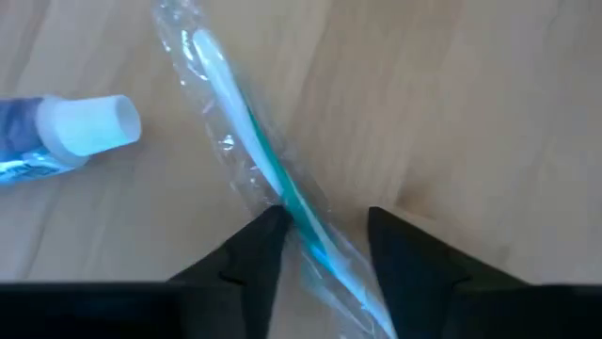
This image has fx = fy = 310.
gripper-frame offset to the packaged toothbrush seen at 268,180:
Left by 0.8 inches, up by 0.7 inches and back by 0.1 inches.
